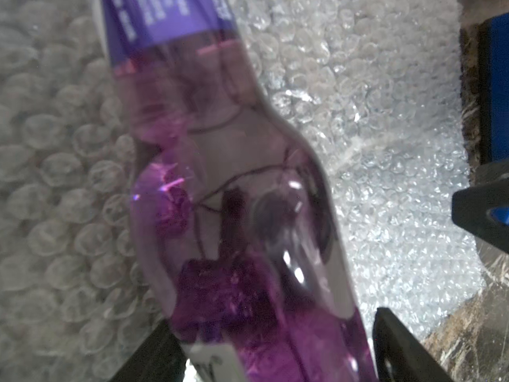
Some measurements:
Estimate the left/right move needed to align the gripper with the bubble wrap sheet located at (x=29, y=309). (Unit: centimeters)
left: 7.1cm
